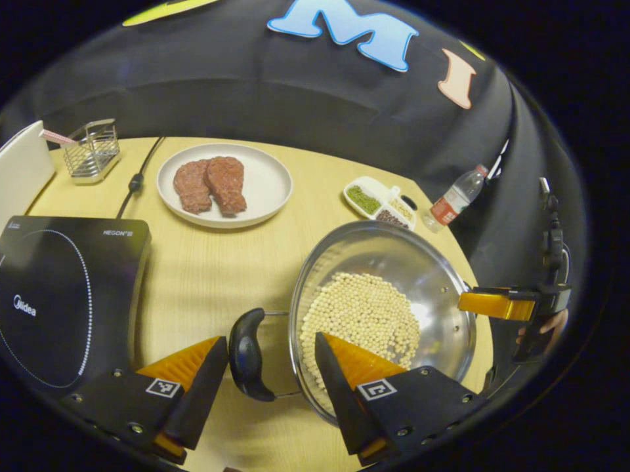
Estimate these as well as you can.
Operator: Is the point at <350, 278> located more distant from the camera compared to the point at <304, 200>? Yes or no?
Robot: no
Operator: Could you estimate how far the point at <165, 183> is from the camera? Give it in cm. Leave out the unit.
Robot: 24.4
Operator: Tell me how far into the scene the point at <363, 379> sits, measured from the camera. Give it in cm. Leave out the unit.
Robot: 8.3
